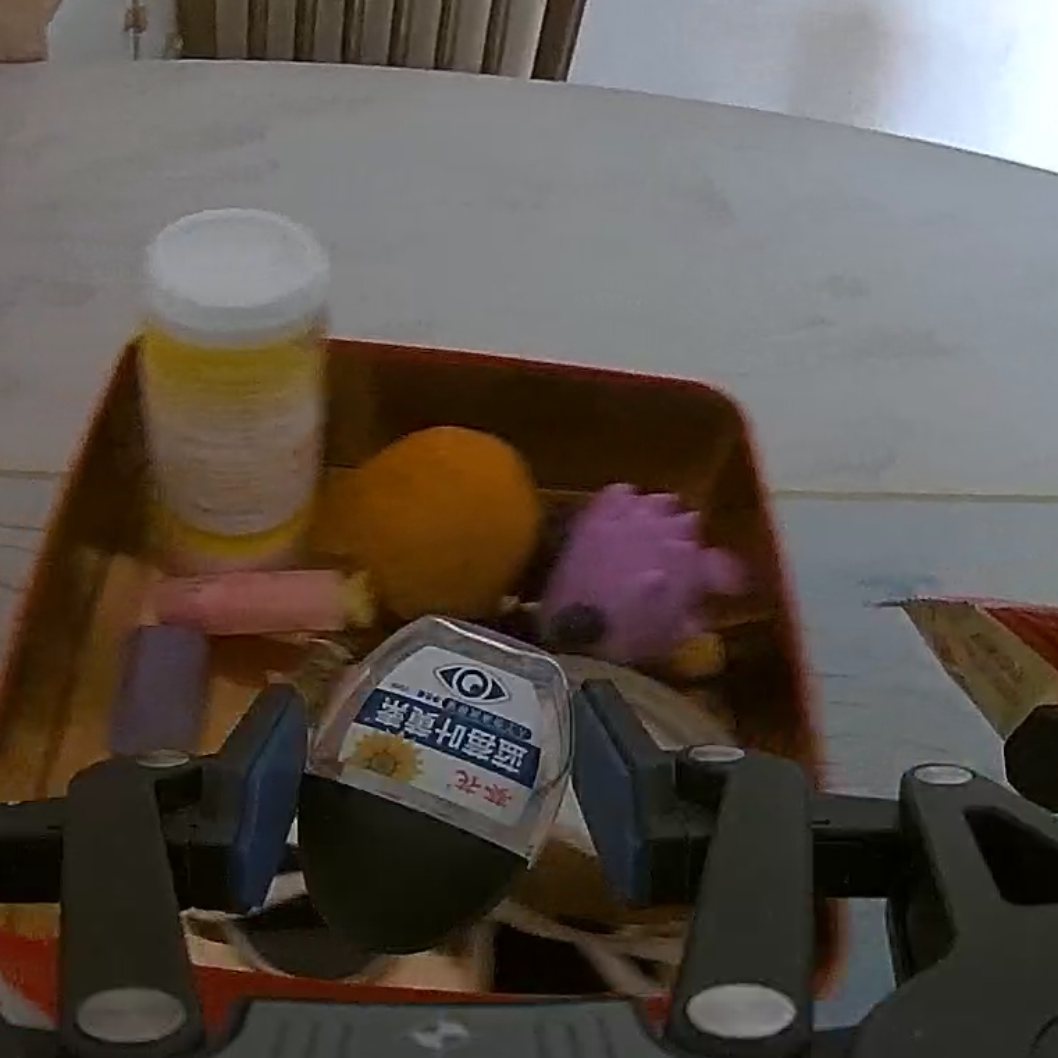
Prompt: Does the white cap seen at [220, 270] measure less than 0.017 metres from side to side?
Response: No.

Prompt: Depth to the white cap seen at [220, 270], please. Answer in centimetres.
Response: 22.9 centimetres.

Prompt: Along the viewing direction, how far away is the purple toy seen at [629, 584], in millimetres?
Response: 261 millimetres.

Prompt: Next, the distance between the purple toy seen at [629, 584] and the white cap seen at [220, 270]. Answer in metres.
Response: 0.127 metres.

